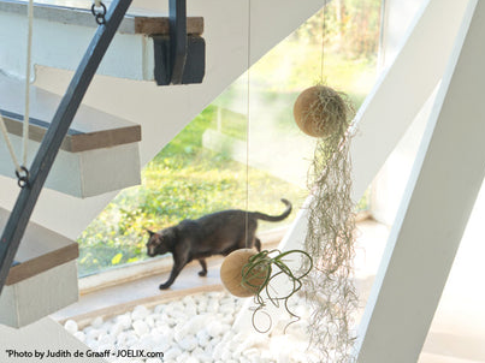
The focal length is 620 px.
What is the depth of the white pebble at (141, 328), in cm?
328.1
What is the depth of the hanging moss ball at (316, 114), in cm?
169.8
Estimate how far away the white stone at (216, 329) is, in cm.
330.1
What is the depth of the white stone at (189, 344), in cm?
318.8
